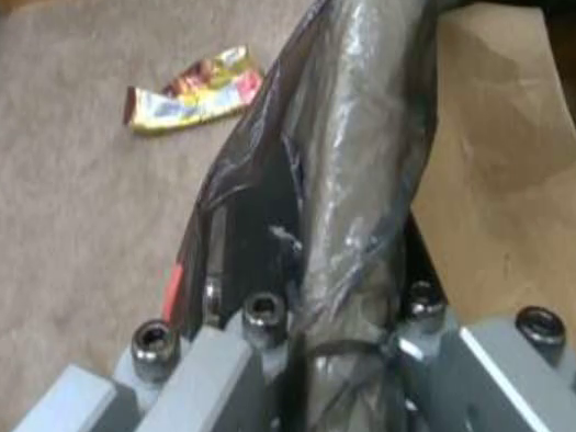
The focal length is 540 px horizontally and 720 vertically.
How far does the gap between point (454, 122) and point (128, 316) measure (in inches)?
18.67

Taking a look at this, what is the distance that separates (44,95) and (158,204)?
0.28m

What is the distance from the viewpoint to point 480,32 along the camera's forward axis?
0.563ft

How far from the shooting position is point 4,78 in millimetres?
821

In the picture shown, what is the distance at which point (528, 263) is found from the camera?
192 mm

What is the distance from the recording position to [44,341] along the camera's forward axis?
1.903 ft

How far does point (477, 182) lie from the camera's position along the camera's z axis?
190 millimetres

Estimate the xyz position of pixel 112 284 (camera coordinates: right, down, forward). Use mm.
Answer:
(-201, 60, 606)

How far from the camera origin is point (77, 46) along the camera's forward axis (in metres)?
0.84

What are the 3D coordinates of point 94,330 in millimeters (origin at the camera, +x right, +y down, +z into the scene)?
(-212, 95, 580)

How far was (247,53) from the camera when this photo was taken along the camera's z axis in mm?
716

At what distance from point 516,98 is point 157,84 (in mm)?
653

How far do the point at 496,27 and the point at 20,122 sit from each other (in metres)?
0.76

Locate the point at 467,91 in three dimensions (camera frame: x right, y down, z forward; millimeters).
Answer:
(58, -30, 180)

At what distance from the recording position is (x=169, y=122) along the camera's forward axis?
2.296ft

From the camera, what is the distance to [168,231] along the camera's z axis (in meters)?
0.63
